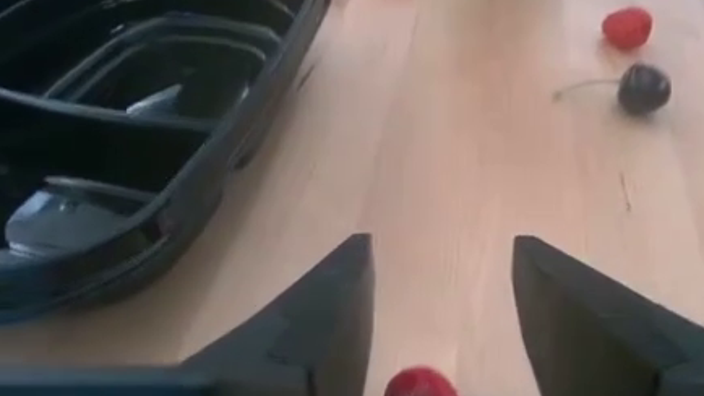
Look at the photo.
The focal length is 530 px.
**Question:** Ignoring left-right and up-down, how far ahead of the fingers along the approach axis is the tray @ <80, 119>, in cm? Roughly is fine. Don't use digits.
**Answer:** Eleven centimetres

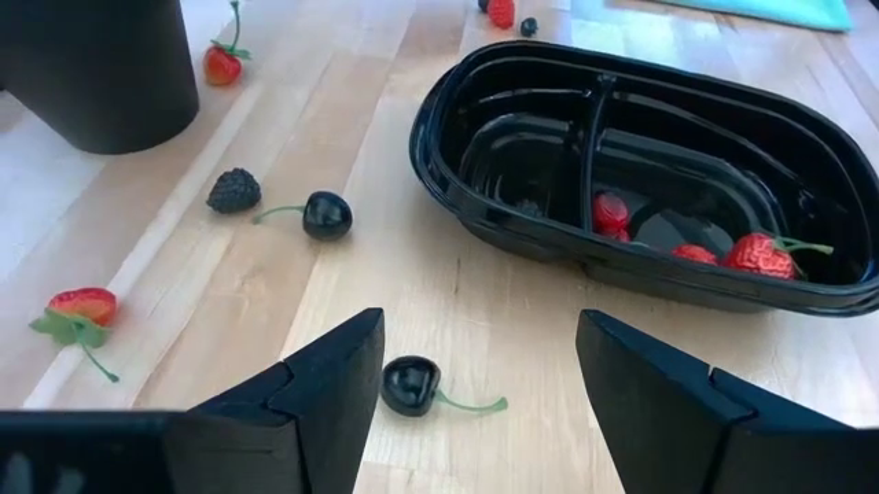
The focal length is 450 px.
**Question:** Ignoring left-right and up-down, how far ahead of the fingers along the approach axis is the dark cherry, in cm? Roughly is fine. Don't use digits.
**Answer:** Five centimetres

